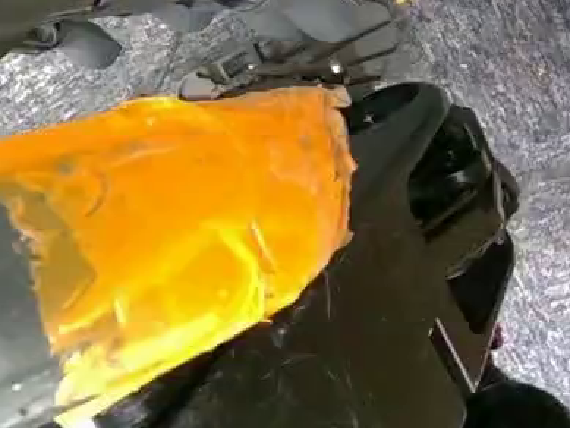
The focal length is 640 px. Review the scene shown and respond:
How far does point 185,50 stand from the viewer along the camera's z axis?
0.712 metres

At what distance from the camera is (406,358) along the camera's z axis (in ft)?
0.683

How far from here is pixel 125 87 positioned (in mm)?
739

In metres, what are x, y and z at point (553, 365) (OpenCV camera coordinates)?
(0.316, 0.181, 0.828)

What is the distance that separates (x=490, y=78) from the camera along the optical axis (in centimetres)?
68.2

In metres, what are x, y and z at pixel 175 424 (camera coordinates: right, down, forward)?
(-0.025, 0.047, 0.142)

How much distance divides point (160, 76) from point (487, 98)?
0.357 meters

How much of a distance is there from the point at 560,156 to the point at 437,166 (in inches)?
19.94

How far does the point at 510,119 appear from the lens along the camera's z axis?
70.0 centimetres

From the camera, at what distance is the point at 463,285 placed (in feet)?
0.860

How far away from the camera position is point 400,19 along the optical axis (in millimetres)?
663

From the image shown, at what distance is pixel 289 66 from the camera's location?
66.1 centimetres

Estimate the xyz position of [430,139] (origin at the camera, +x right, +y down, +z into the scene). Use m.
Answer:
(0.053, -0.028, 0.249)

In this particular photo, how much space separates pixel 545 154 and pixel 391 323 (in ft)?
1.867

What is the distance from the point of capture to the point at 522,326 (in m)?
0.809

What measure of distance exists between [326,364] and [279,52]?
0.535 meters
